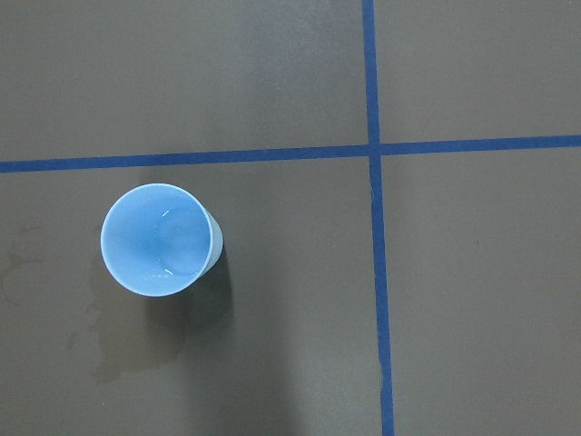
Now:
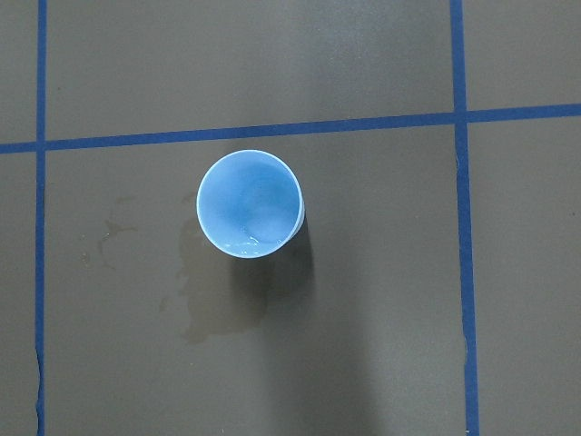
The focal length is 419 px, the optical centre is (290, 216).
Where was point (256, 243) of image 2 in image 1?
[171, 276]
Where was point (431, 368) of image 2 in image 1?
[349, 396]
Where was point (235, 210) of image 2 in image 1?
[149, 241]
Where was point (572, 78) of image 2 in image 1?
[474, 115]
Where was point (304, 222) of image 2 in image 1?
[223, 252]
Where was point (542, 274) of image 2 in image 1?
[450, 301]
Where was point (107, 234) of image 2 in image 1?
[9, 267]
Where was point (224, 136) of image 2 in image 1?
[139, 163]
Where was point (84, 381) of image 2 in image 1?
out of view
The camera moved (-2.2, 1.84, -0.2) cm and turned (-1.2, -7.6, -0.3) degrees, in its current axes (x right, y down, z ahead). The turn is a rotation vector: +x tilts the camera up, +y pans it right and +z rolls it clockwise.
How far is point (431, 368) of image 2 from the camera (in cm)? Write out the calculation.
Match in image 1: (349, 396)
Lens distortion: small
With the camera's turn undone = (349, 396) rotated by (1.2, 7.6, 0.3) degrees = (405, 391)
Parallax in x = 405 - 431 = -26 px
Pixels from centre = 405 - 290 = 115 px
Depth = (focal length * move right - pixels from centre * move ahead) / parallax = (419 * (-2.2) - 115 * (-0.2)) / (-26) = (-921.8 - (-23)) / (-26) = -898.8 / (-26) = 34.6 cm
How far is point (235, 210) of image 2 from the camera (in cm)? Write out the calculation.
Match in image 1: (149, 241)
Lens distortion: small
With the camera's turn undone = (149, 241) rotated by (1.2, 7.6, 0.3) degrees = (209, 231)
Parallax in x = 209 - 235 = -26 px
Pixels from centre = 209 - 290 = -81 px
Depth = (focal length * move right - pixels from centre * move ahead) / parallax = (419 * (-2.2) - (-81) * (-0.2)) / (-26) = (-921.8 - 16.2) / (-26) = -938 / (-26) = 36.1 cm
